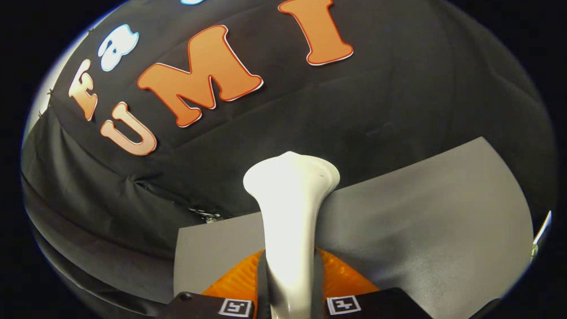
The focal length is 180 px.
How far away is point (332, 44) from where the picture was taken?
476 millimetres

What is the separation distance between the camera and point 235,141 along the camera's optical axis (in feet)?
2.567

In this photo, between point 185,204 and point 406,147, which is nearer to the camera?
point 406,147

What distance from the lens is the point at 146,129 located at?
67.4 cm

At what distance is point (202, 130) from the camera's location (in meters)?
0.723

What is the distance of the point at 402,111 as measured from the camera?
2.127 ft

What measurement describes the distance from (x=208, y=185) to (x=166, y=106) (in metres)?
0.610

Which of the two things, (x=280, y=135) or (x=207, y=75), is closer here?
(x=207, y=75)

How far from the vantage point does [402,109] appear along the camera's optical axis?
0.642 metres

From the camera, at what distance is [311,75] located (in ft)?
1.873

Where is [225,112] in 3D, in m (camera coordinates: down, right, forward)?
(-0.212, -0.226, 0.667)

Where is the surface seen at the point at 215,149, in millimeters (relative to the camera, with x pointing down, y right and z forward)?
(-58, -317, 809)

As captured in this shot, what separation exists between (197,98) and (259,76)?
0.251m

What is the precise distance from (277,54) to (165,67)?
16.11 inches

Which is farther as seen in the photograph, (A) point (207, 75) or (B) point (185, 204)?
(B) point (185, 204)

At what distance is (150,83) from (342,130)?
2.725ft

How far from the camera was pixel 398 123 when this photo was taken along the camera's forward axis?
69.4cm
